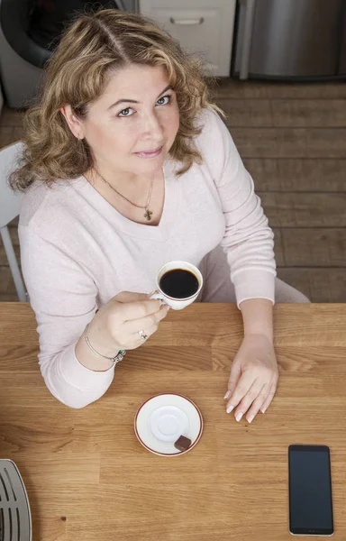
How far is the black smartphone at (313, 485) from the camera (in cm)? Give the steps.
Opposite edges: (309, 445), (311, 535)
Real size parallel to the image plane ≈ 17.0 cm
Size in pixels = √((311 − 309)² + (535 − 445)²) = 90 px
Focal length ≈ 630 px
Depth = focal length × real size / size in pixels = 630 × 17.0 / 90 = 119.0 cm
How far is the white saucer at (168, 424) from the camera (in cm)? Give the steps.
Opposite edges: (134, 424), (203, 424)
Real size parallel to the image plane ≈ 13.9 cm
Size in pixels = 203 − 134 = 69 px
Depth = focal length × real size / size in pixels = 630 × 13.9 / 69 = 126.9 cm
